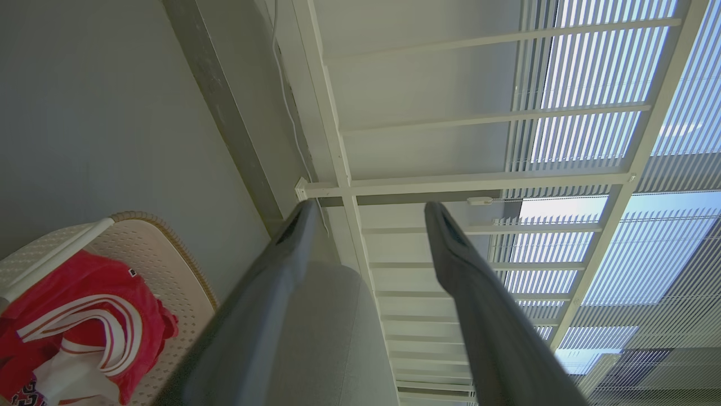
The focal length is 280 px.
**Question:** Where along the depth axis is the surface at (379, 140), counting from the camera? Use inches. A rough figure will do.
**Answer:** It's about 41 inches away.

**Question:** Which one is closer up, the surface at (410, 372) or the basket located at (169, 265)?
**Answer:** The closer one is the basket located at (169, 265).

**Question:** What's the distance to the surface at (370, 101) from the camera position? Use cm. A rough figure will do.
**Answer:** Maybe 96 centimeters.

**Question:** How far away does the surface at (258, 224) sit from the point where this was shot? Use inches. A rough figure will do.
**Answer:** Maybe 32 inches.

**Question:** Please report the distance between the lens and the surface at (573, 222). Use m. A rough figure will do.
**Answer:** It's 0.93 meters away.

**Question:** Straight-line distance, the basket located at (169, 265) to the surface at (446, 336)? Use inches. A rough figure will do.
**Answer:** 56 inches

